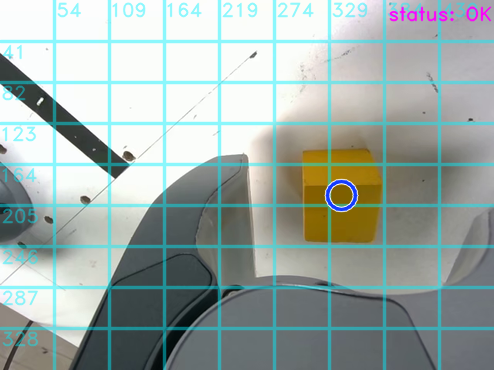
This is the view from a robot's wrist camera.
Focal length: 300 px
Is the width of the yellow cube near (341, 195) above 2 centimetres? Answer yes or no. Yes.
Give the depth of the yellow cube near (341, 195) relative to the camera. 15.7 centimetres.
